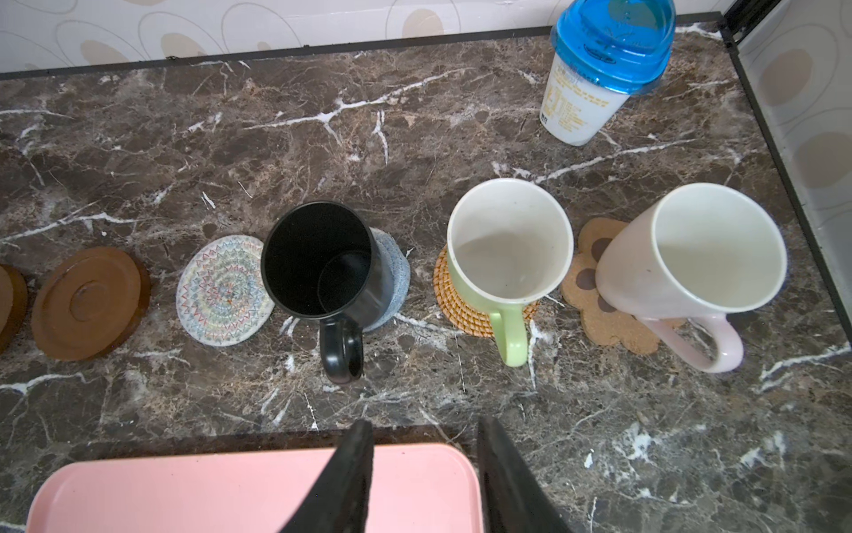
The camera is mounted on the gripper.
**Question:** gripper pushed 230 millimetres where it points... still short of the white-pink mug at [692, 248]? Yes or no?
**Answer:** No.

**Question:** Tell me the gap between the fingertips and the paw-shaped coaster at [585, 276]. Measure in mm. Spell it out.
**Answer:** Two hundred fifty-six millimetres.

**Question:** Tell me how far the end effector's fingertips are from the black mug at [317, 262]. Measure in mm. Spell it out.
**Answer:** Two hundred twenty-one millimetres.

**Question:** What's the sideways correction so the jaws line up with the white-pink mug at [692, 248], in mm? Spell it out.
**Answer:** Two hundred fourteen millimetres to the right.

